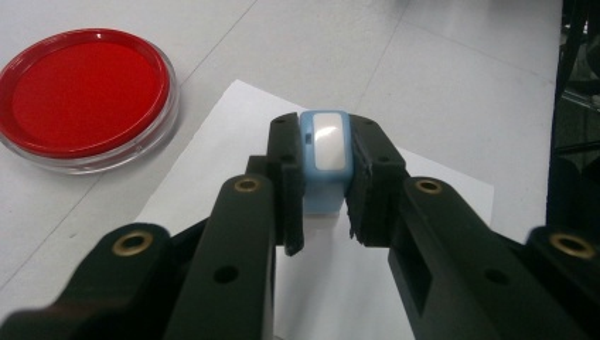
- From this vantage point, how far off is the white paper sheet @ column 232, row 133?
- Roughly 15.6 centimeters.
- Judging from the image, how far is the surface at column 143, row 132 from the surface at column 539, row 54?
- Close to 25.4 centimeters.
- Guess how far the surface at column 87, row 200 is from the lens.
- Depth: 13.4 centimeters.
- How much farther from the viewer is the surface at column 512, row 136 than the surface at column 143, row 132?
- Looks like 3.6 centimeters.
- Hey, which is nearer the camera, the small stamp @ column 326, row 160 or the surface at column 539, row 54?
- That's the small stamp @ column 326, row 160.
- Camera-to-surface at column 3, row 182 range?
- About 13.4 centimeters.
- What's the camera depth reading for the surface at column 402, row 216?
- Depth: 7.9 centimeters.
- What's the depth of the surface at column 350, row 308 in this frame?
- Somewhere near 12.5 centimeters.
